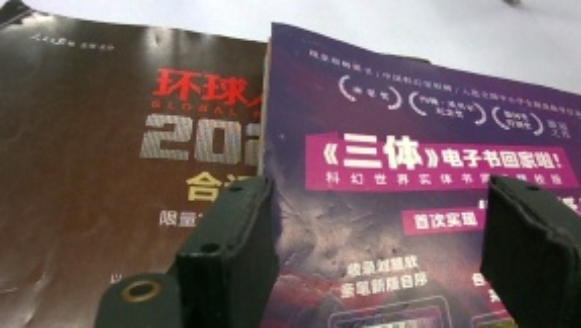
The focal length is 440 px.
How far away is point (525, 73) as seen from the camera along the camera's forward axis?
261 mm

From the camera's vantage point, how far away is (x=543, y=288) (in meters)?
0.073

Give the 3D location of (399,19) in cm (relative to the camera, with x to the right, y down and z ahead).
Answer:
(6.9, -9.1, 27.1)

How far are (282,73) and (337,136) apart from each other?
0.035m

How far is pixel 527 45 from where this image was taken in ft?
0.917

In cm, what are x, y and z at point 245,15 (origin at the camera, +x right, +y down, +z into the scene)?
(-2.4, -8.2, 24.8)

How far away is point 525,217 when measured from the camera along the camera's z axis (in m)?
0.080

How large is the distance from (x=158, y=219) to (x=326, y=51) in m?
0.101

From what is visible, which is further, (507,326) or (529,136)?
(529,136)

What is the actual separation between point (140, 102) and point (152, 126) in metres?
0.015

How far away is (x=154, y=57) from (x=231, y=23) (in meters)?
0.051

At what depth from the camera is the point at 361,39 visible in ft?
0.830

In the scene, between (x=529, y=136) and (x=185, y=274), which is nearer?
(x=185, y=274)

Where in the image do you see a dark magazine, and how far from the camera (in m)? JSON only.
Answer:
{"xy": [67, 207], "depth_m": 0.162}

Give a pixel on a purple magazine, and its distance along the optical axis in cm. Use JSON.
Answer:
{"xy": [462, 237], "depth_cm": 15.8}

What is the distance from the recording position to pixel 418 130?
0.186 metres

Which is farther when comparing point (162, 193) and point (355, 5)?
point (355, 5)

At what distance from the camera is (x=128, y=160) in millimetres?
177

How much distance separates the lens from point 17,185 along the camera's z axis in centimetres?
16.4
